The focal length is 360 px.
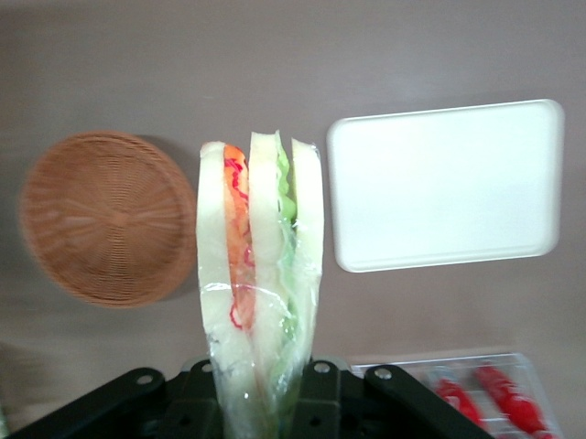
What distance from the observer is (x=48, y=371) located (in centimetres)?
68.8

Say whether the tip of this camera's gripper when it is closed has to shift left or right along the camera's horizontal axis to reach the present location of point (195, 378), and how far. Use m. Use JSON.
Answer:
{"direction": "left", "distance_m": 0.019}

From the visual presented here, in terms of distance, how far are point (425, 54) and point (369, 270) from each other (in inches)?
14.46

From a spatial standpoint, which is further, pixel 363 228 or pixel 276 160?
pixel 363 228

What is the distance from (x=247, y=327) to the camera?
11.0 cm

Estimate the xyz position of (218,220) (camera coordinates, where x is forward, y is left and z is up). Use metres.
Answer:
(0.114, 0.025, 0.001)

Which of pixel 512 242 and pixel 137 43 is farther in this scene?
pixel 512 242

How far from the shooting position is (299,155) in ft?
0.411

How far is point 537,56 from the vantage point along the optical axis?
21.99 inches

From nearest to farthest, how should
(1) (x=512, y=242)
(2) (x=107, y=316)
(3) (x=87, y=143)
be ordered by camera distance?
(3) (x=87, y=143)
(1) (x=512, y=242)
(2) (x=107, y=316)

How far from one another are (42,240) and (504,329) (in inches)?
32.77

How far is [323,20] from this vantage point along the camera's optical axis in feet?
1.817

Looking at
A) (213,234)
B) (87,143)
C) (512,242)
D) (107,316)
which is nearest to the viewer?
(213,234)

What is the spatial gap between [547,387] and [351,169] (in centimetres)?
56.7

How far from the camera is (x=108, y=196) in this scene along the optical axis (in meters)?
0.600

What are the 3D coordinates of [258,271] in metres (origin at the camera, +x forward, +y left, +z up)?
(0.113, 0.012, -0.015)

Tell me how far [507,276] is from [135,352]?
2.311 ft

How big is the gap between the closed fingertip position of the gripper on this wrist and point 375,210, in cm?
47.8

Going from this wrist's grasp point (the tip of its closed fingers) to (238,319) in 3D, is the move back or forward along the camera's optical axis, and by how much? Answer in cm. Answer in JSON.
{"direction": "back", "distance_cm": 5.4}

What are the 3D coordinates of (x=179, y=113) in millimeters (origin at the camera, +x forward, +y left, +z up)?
(585, 192, 183)

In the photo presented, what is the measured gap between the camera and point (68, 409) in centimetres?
9.6

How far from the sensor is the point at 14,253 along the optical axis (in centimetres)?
63.8

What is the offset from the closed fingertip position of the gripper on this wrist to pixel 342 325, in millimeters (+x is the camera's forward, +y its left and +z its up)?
(495, -100, -135)

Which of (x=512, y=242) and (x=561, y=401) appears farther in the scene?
(x=561, y=401)

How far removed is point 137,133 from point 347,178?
360 mm

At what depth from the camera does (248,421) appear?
10.5 cm

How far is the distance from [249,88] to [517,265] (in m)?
0.559
